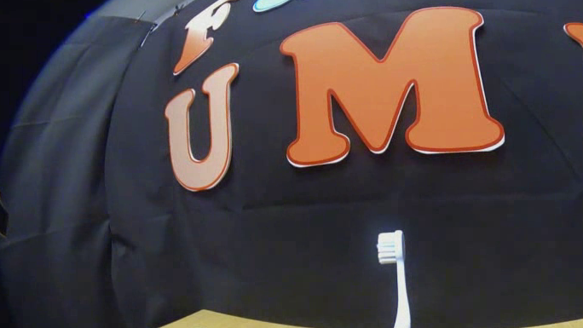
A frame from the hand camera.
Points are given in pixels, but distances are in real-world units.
The vector from the point at (x=277, y=294) to the point at (x=518, y=51) has a length of 29.8 in.
The vector from the point at (x=517, y=138) to the point at (x=236, y=59) has a length of 24.0 in.
The vector from the point at (x=291, y=123) to the point at (x=325, y=279) has a length of 14.1 in.
The depth of the point at (x=277, y=294) is 23.0 in.
Along the camera's viewing axis, the point at (x=291, y=123) is 20.7 in out.
In the comparison between the point at (x=236, y=59) and the point at (x=518, y=51), the closer to the camera is the point at (x=518, y=51).
